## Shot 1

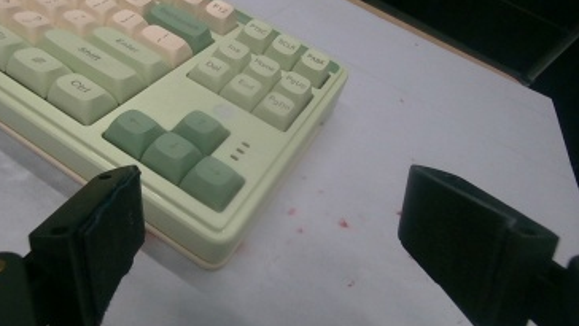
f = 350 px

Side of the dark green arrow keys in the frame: left.
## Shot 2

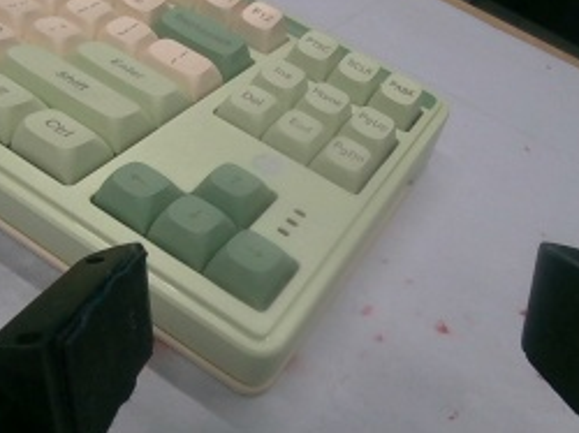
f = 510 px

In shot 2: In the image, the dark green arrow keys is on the left.
